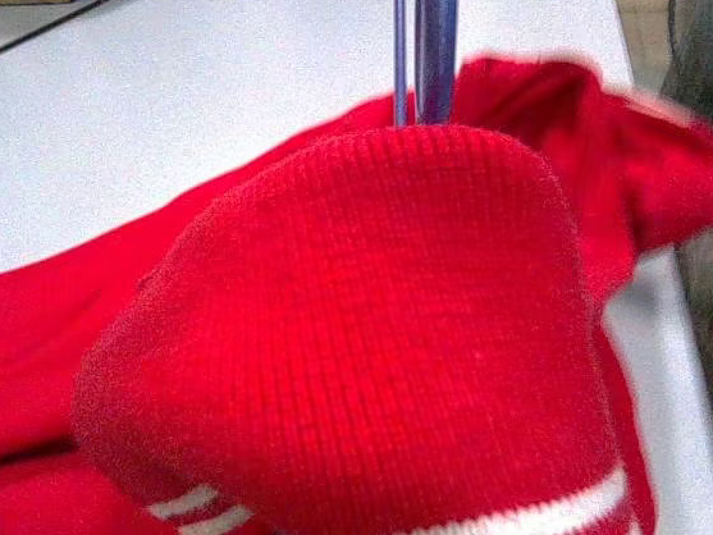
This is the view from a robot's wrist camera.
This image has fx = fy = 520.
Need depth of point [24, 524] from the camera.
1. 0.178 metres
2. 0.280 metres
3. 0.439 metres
1
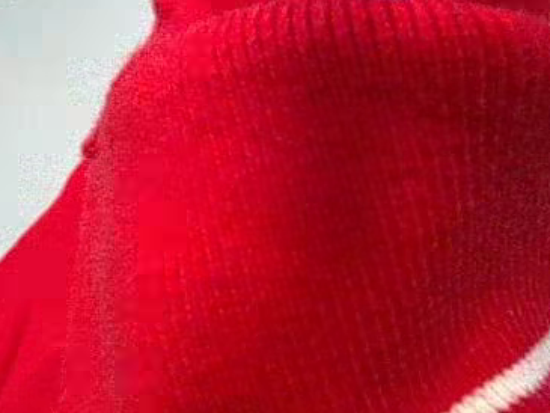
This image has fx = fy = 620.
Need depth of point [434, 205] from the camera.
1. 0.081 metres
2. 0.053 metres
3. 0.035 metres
2
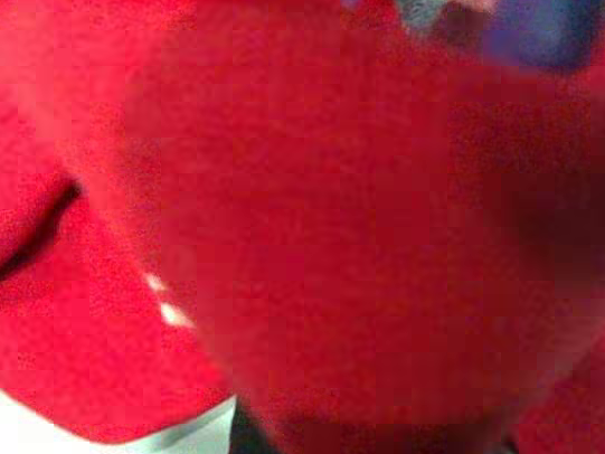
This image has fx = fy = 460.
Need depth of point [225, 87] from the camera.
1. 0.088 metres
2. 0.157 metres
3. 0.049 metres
3
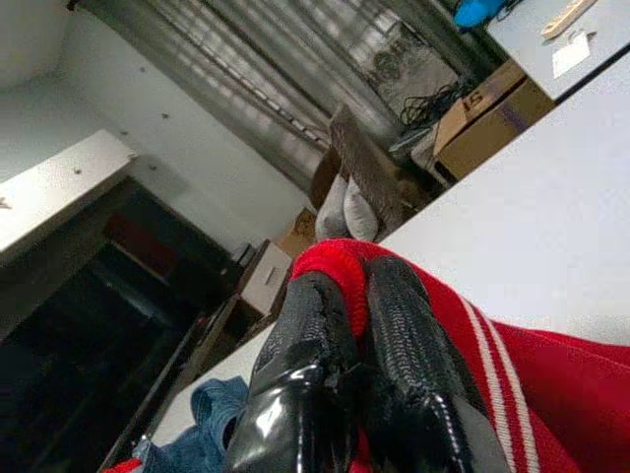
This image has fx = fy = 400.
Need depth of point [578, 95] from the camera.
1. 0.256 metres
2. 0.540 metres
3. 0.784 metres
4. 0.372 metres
2
